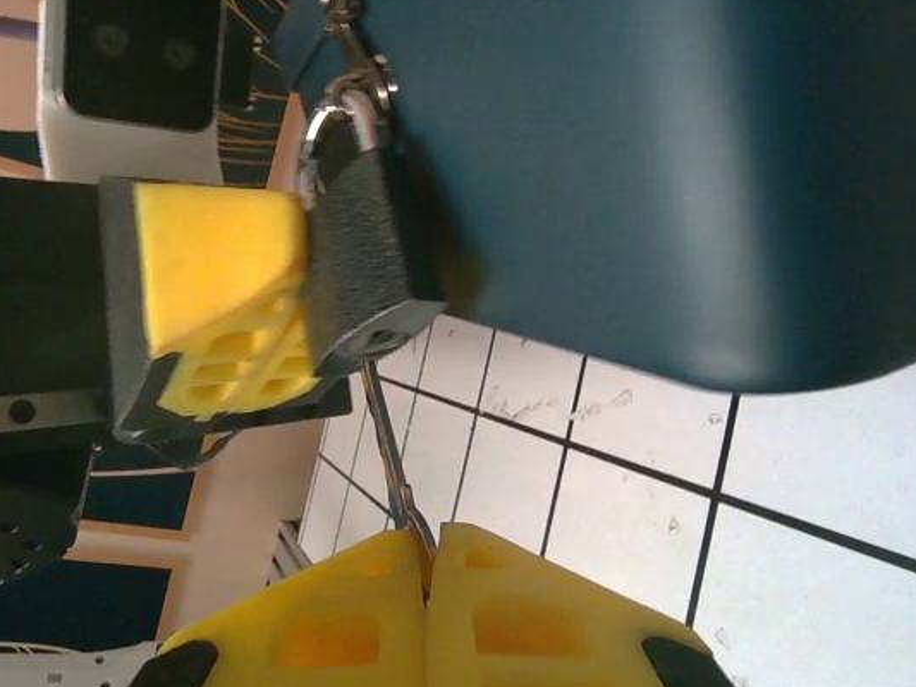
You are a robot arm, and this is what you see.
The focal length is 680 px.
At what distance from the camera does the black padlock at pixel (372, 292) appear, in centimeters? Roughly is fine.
~11 cm
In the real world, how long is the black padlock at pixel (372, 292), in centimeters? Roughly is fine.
~5 cm
